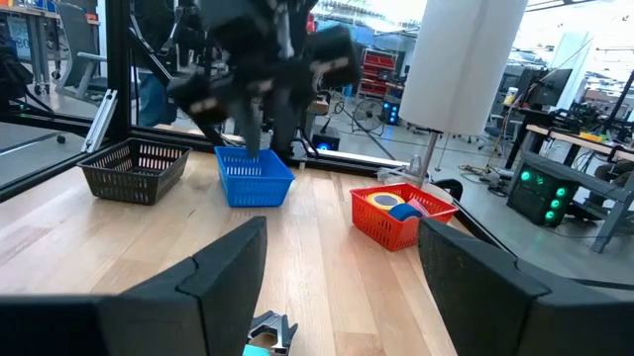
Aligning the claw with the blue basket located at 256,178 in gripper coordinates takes 101 millimeters left and 117 millimeters down.
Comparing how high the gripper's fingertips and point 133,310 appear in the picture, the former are higher.
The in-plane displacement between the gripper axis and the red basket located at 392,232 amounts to 97 millimeters right and 177 millimeters down.
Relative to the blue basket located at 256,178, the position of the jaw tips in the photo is lower.
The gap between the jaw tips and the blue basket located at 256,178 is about 393 millimeters.
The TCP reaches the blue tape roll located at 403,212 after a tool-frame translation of 115 millimeters right, 152 millimeters down and 319 millimeters forward.
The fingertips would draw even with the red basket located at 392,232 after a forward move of 302 millimeters.
